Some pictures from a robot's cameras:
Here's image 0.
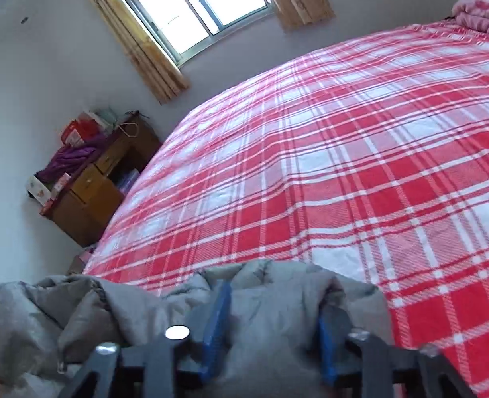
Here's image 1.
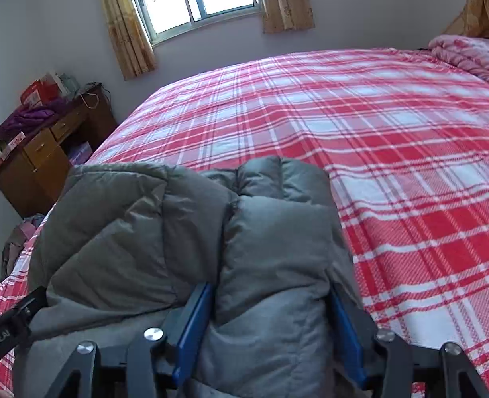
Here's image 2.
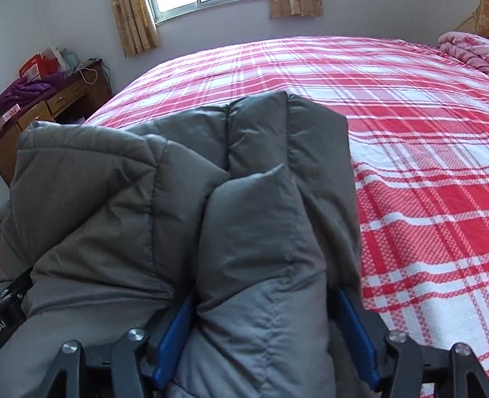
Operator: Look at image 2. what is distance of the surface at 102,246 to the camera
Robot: About 10.0 cm.
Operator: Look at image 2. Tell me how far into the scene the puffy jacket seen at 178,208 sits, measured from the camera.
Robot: About 10.2 cm.
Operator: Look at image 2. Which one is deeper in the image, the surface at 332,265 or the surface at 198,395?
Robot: The surface at 332,265.
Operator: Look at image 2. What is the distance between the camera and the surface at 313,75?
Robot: About 40.6 cm.
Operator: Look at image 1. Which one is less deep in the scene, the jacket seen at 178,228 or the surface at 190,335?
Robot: The surface at 190,335.
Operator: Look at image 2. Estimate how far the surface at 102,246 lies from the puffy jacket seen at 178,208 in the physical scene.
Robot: About 4.2 cm.
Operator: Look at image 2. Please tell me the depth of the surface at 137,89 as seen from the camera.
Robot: About 67.6 cm.
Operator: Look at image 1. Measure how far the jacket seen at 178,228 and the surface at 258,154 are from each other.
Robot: About 24.8 cm.
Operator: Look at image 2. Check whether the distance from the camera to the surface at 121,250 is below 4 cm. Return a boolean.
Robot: False
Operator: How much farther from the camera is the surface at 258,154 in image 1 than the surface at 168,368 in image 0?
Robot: 28.6 cm.
